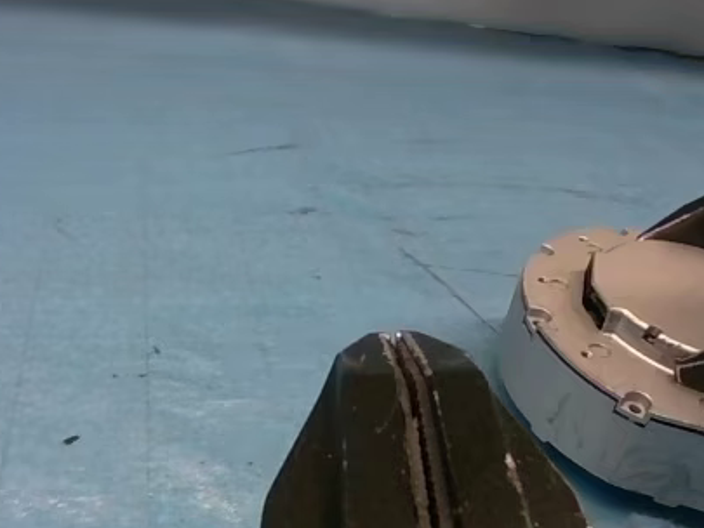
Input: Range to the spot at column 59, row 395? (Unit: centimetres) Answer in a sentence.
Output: I'd estimate 18.4 cm.
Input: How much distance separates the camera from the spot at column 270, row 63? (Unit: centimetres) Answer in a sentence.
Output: I'd say 46.1 cm.
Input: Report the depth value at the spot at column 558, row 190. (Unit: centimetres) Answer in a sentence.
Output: The camera is 36.2 cm from the spot at column 558, row 190.
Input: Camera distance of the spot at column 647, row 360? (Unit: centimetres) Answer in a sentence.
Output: It's roughly 18.1 cm from the lens.
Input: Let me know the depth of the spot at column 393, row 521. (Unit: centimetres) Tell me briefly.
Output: 6.2 cm or so.
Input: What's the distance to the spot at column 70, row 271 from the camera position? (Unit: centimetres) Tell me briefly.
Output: Roughly 23.2 cm from the viewpoint.
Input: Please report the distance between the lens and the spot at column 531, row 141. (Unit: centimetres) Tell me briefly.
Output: Maybe 41.7 cm.
